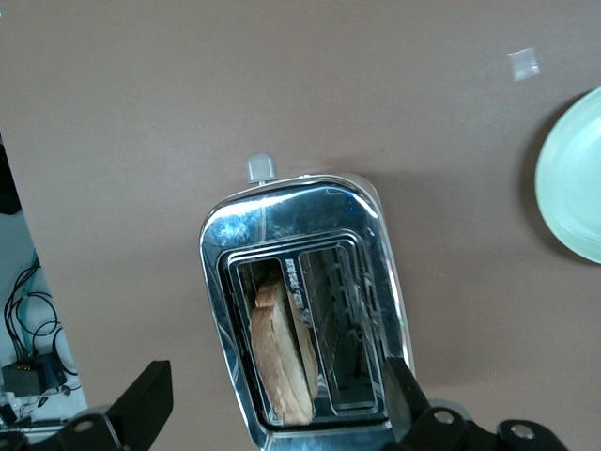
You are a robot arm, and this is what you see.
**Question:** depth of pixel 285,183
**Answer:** approx. 27.9 cm

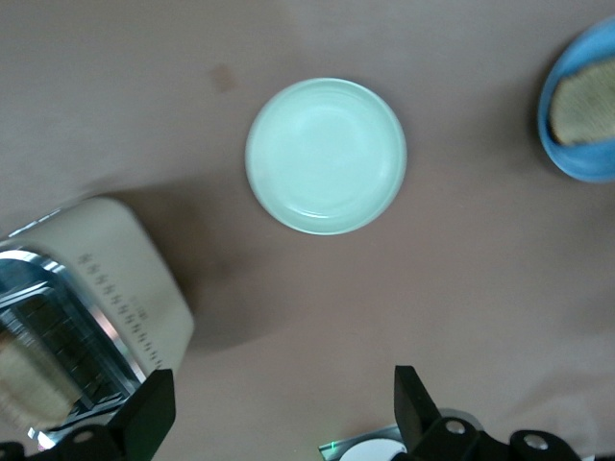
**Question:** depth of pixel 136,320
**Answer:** approx. 41.2 cm

